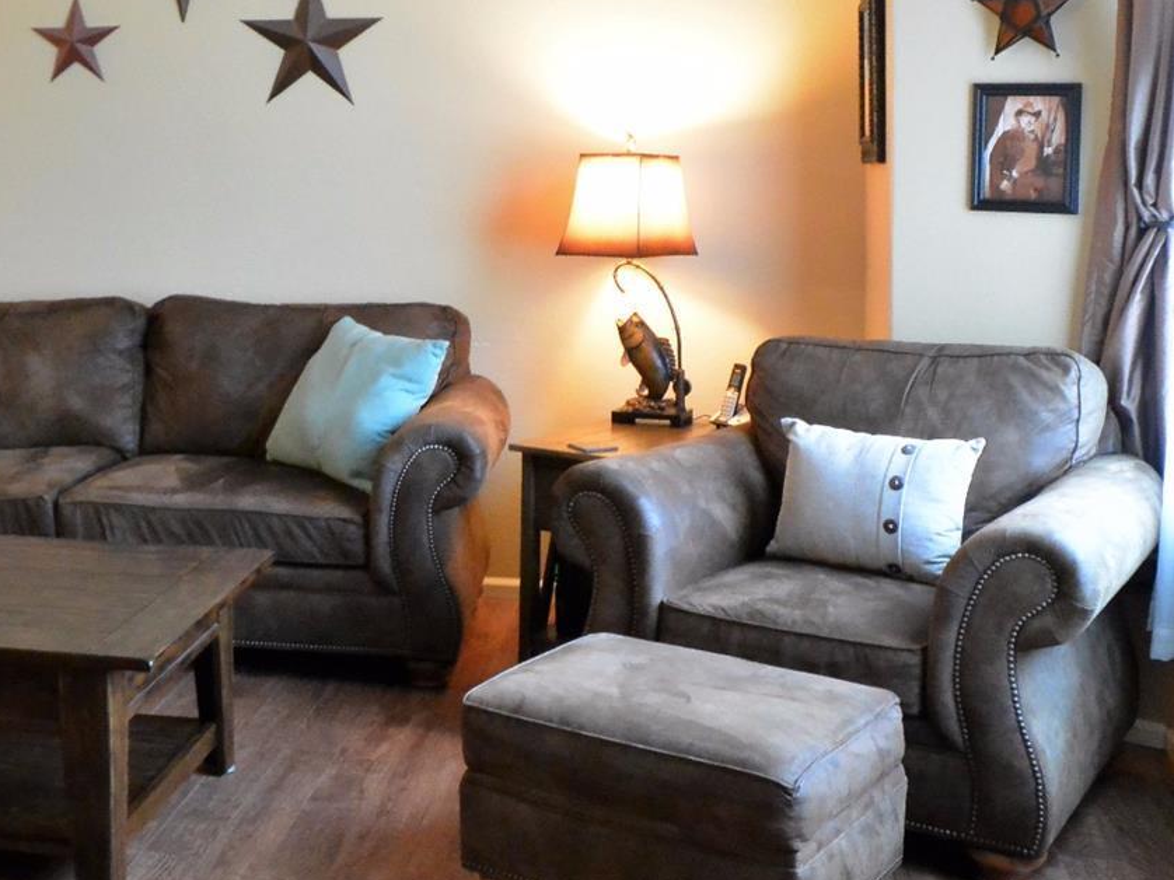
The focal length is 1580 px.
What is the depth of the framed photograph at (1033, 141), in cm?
371.9
